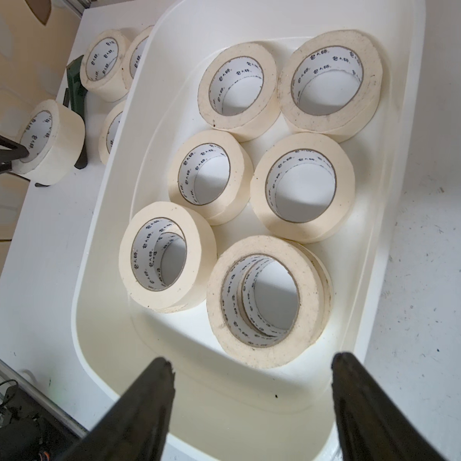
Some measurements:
What's the minimum gripper opening that fits around the cream masking-tape roll at (340, 50)?
A. 4.6 in
B. 9.8 in
Answer:
A.
Please estimate how far the shallow white plastic tub at (246, 413) lies from the cream masking-tape roll at (340, 50).
A. 43.6 in
B. 26.3 in
C. 15.8 in
Answer:
C.
How far into the scene is the shallow white plastic tub, counting from the camera?
A. 11.6 in
B. 16.2 in
Answer:
A.
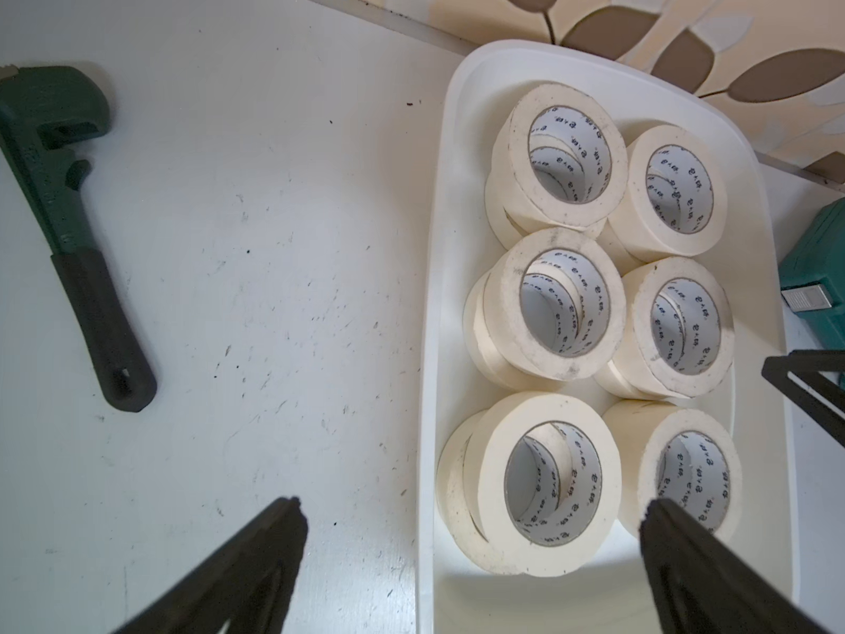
Please estimate how far the green pipe wrench at (66, 111) lies from the cream masking-tape roll at (548, 540).
A. 16.8 in
B. 7.8 in
Answer:
A.
How far into the scene is the green pipe wrench, counting from the camera?
A. 17.2 in
B. 32.1 in
C. 5.0 in
D. 9.3 in
Answer:
D.
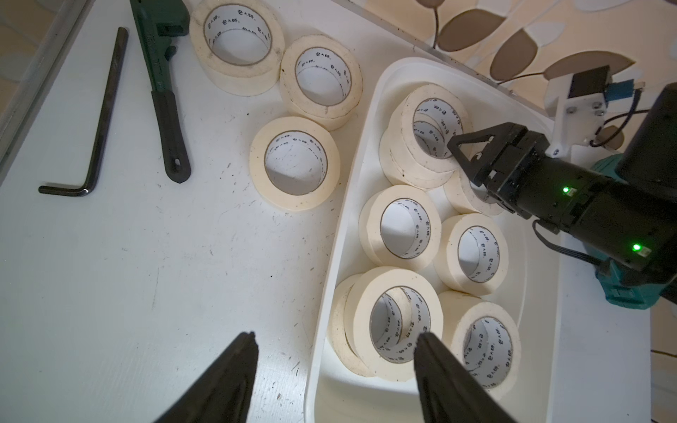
Please estimate how far the black handle at (175, 154) lies from the green pipe wrench at (160, 16).
A. 6.4 in
B. 13.1 in
C. 3.1 in
Answer:
A.
How far into the scene is the cream masking-tape roll at (294, 160), counting from the camera?
A. 21.2 in
B. 13.3 in
Answer:
B.
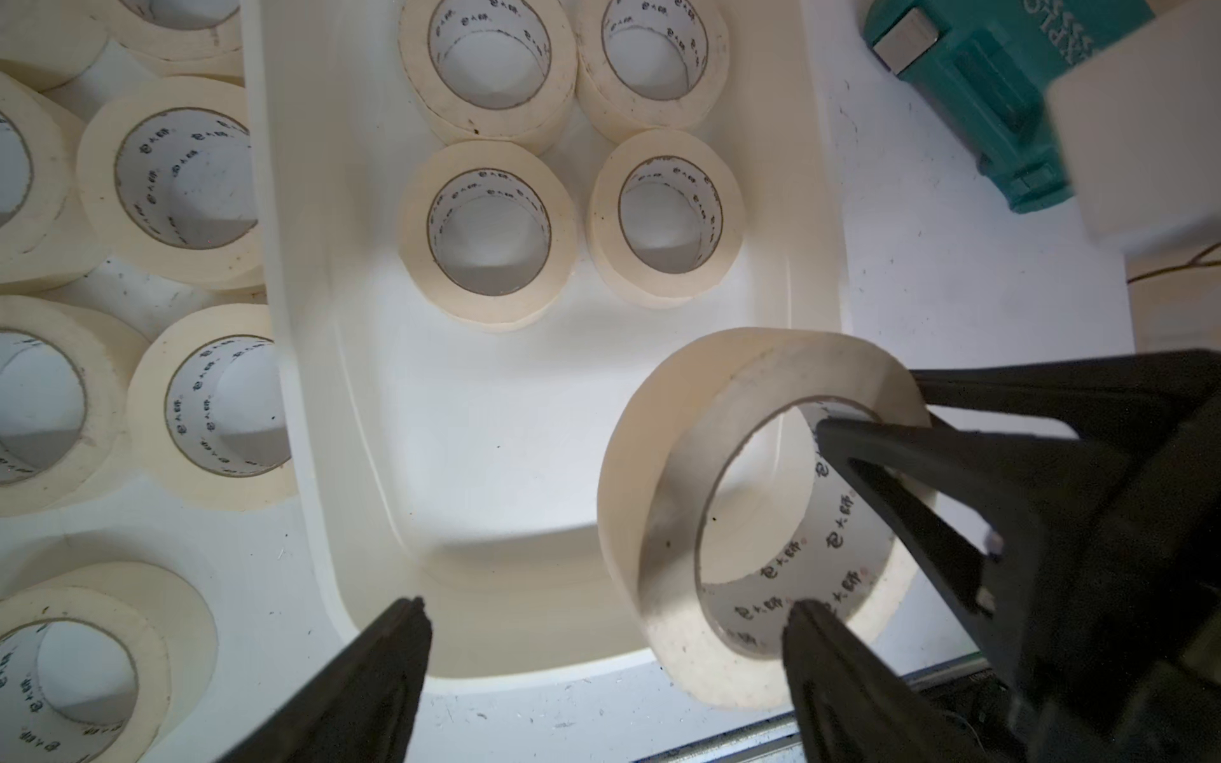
Please estimate how far the cream masking-tape roll at (659, 276) lies from the teal case at (1007, 46).
A. 22.5 in
B. 14.1 in
Answer:
B.
How far into the scene is the cream masking-tape roll at (659, 276), counting from the camera?
A. 7.8 in
B. 12.0 in
Answer:
B.
